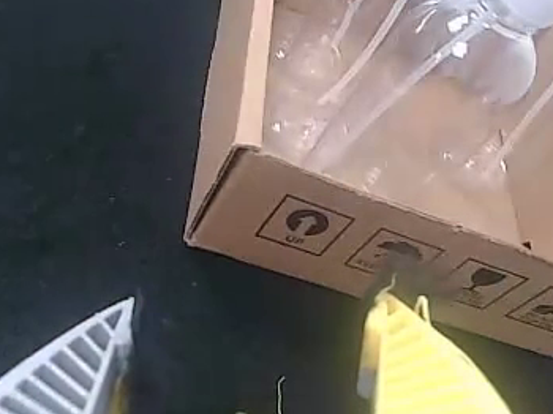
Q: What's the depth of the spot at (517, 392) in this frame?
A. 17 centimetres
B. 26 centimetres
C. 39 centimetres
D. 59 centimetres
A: B
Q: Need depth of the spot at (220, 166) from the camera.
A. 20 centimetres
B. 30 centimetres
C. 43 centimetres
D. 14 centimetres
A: A
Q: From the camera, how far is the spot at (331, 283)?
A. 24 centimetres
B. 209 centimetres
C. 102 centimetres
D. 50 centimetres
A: A
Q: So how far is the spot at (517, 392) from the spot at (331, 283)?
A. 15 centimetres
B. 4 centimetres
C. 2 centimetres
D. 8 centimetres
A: D
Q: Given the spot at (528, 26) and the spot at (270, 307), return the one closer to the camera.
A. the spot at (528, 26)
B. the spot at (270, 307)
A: A
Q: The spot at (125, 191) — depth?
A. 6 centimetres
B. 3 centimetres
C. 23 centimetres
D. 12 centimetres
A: C
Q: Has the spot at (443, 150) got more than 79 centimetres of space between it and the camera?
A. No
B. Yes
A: A
